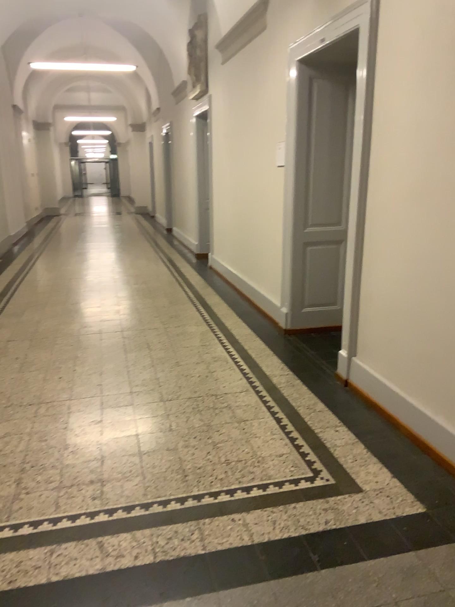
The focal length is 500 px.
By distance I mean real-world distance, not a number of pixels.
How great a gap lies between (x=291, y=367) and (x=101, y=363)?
1.49 m

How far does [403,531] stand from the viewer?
2104mm

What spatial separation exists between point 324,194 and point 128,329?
218 centimetres

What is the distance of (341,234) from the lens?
464cm

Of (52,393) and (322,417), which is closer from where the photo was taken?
(322,417)

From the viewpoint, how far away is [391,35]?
2.87 metres

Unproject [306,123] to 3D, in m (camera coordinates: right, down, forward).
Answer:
(0.67, -1.46, 4.23)

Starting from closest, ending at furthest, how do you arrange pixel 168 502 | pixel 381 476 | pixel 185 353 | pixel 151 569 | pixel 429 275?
pixel 151 569, pixel 168 502, pixel 381 476, pixel 429 275, pixel 185 353

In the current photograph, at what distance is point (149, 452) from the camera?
107 inches

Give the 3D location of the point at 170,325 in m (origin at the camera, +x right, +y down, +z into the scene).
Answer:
(-0.54, 0.27, 4.82)

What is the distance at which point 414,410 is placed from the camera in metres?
2.81

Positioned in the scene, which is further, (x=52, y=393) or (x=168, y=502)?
(x=52, y=393)

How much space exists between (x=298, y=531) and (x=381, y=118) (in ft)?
7.66

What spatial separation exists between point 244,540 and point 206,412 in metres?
1.16

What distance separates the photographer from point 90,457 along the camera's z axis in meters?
2.67

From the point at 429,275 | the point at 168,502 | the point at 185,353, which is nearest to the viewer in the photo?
the point at 168,502

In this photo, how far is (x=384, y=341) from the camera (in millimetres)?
3186

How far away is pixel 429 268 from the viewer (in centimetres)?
268

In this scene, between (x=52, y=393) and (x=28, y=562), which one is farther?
(x=52, y=393)

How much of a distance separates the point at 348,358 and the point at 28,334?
290cm

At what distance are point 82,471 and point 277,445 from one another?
1.04 meters

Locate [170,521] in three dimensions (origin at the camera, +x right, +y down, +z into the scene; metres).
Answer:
(-0.24, 0.98, 2.18)

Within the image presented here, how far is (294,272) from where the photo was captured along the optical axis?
4.51m
